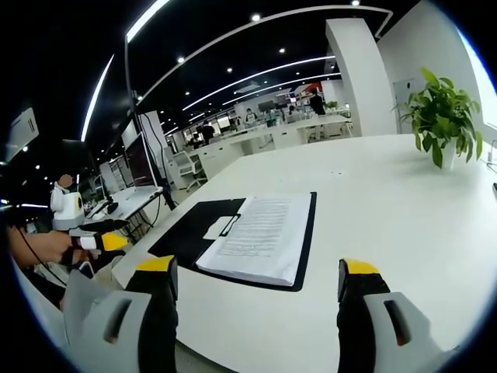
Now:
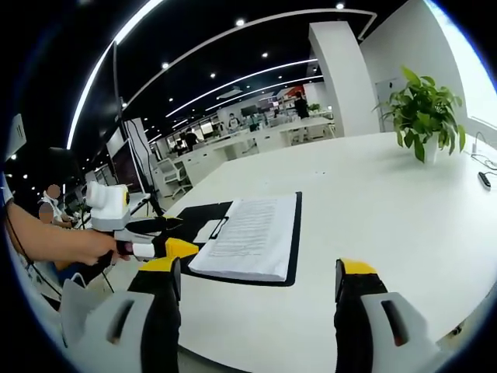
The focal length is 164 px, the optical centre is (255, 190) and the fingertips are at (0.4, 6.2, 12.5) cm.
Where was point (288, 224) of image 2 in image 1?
[300, 225]
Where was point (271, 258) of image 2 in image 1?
[280, 261]
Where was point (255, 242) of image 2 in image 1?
[265, 242]
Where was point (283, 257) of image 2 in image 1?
[292, 261]
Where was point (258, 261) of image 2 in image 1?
[268, 263]
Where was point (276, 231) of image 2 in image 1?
[287, 232]
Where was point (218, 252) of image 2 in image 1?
[227, 250]
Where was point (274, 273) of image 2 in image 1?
[282, 277]
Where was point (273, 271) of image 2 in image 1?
[282, 275]
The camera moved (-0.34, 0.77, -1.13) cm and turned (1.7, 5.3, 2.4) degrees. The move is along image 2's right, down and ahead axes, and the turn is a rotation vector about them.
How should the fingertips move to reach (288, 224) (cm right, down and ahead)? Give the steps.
Same point in image 1: (300, 225)
Lens distortion: small
Corrected for the turn = (300, 225) rotated by (-1.7, -5.3, -2.4) degrees = (286, 228)
Disparity in y = 228 - 224 = 4 px, too small to triangulate
Depth by eye ≈ 36.6 cm
Right of the camera ≈ 7.6 cm
Down from the camera ≈ 7.8 cm
Offset = (right, down, depth) - fingertips = (7.6, 7.8, 36.6) - (0.4, 6.2, 12.5) = (7.2, 1.6, 24.1) cm
Would the fingertips close on that exact spot? no
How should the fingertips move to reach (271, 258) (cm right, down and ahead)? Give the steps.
Same point in image 1: (280, 261)
Lens distortion: small
Corrected for the turn = (280, 261) rotated by (-1.7, -5.3, -2.4) degrees = (268, 265)
Disparity in y = 265 - 258 = 7 px, too small to triangulate
Depth by eye ≈ 28.4 cm
Right of the camera ≈ 3.0 cm
Down from the camera ≈ 12.6 cm
Offset = (right, down, depth) - fingertips = (3.0, 12.6, 28.4) - (0.4, 6.2, 12.5) = (2.6, 6.4, 15.9) cm
Would the fingertips close on that exact spot? no
